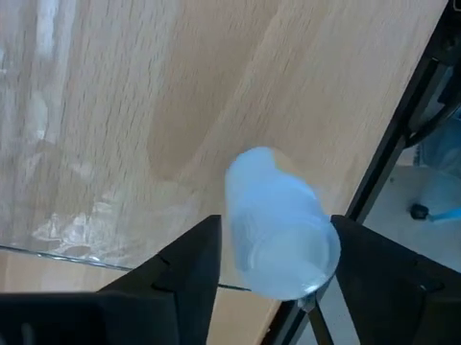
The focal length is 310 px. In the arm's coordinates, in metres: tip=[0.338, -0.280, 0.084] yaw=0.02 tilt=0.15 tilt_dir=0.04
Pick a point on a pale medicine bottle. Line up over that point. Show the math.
Pale medicine bottle: at (272, 230)
Going straight down, the gripper lands at: (275, 229)
Offset right in the image ~ -0.005 m
Offset up in the image ~ 0.008 m
Image right, in the arm's axes = (cos(yaw), sin(yaw)) = (cos(0.02), sin(0.02)) = (1.000, 0.020)
Image up, in the arm's axes = (-sin(yaw), cos(yaw)) = (-0.020, 1.000)
Move = offset right * image right + offset up * image up = -0.005 * (1.000, 0.020) + 0.008 * (-0.020, 1.000) = (-0.005, 0.008) m
New position = tip + move = (0.338, -0.280) + (-0.005, 0.008) = (0.333, -0.272) m
Length of the move = sqrt((-0.005)**2 + 0.008**2) = 0.009 m
Already lined up (within 0.02 m)? 0.009 < 0.02, so yes
